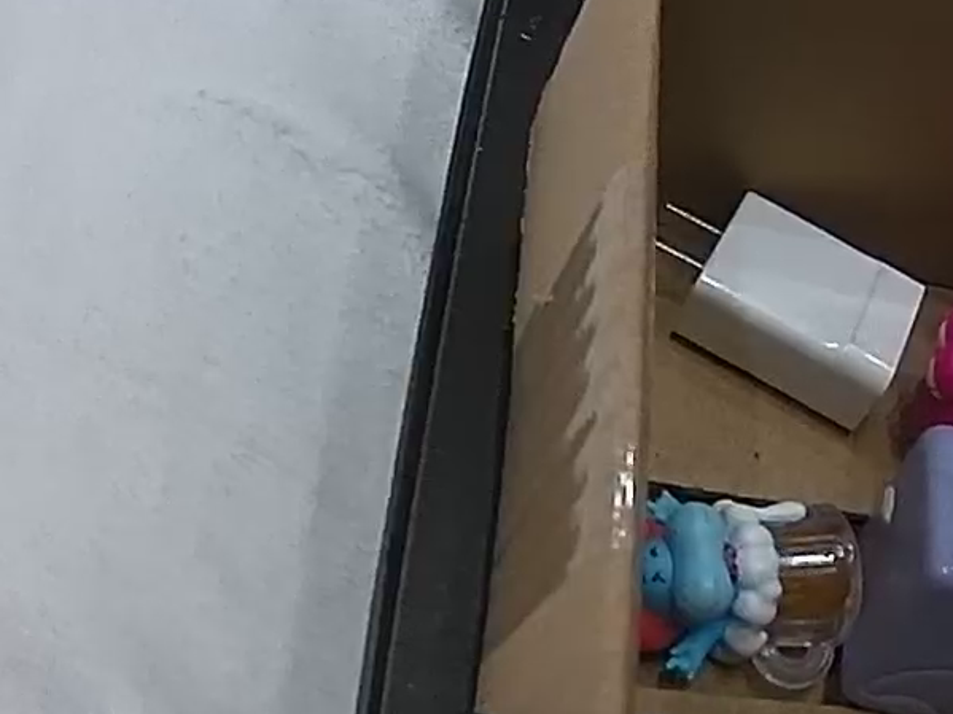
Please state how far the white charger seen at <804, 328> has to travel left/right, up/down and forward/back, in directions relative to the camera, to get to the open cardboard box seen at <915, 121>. 2.5 cm to the right, 4.5 cm up, 0.6 cm back
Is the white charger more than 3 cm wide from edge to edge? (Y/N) Y
